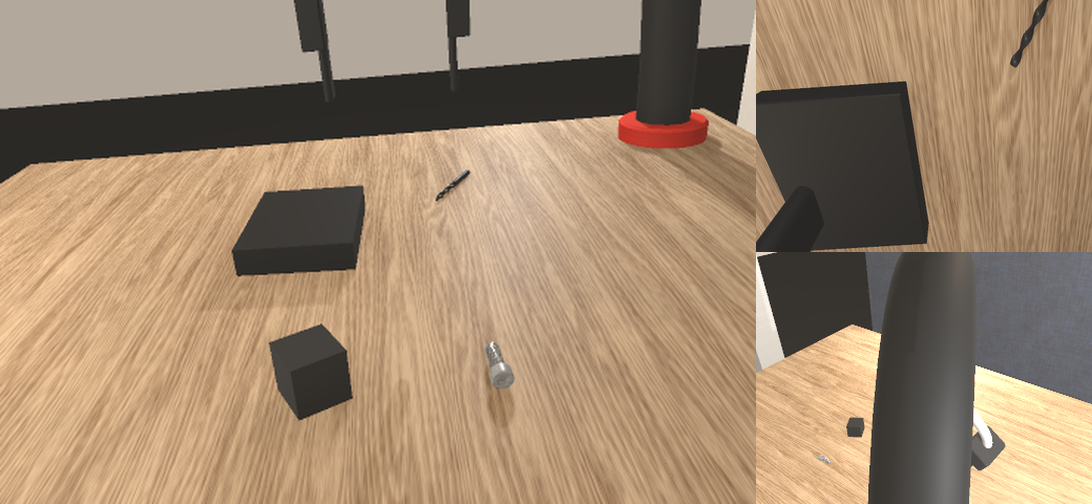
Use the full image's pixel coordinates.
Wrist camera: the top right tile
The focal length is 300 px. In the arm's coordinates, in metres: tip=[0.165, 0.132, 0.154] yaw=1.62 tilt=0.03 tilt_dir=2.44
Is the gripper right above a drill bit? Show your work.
Drill bit: at (1035, 21)
Spot straight below the gripper: (959, 94)
Offset right in the image ≈ 0.043 m
Offset up in the image ≈ 0.044 m
Image right, in the arm's axes = (cos(yaw), sin(yaw)) = (cos(1.62), sin(1.62)) = (-0.049, 0.999)
Image up, in the arm's axes = (-sin(yaw), cos(yaw)) = (-0.999, -0.049)
Move = offset right * image right + offset up * image up = 0.043 * (-0.049, 0.999) + 0.044 * (-0.999, -0.049) = (-0.046, 0.041) m
Goal = tip + move = (0.165, 0.132) + (-0.046, 0.041) = (0.119, 0.173) m
Distance to move = sqrt((-0.046)^2 + 0.041^2) = 0.062 m
Lined up (within 0.02 m)? 0.062 >= 0.02, so no
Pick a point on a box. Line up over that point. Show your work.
Box: at (847, 160)
Spot straight below the gripper: (959, 94)
Offset right in the image ≈ -0.071 m
Offset up in the image ≈ -0.034 m
Image right, in the arm's axes = (cos(yaw), sin(yaw)) = (cos(1.62), sin(1.62)) = (-0.049, 0.999)
Image up, in the arm's axes = (-sin(yaw), cos(yaw)) = (-0.999, -0.049)
Move = offset right * image right + offset up * image up = -0.071 * (-0.049, 0.999) + (-0.034) * (-0.999, -0.049) = (0.037, -0.069) m
Goal = tip + move = (0.165, 0.132) + (0.037, -0.069) = (0.202, 0.063) m
Distance to move = sqrt(0.037^2 + (-0.069)^2) = 0.078 m
Lined up before moving (within 0.02 m)? 0.078 >= 0.02, so no
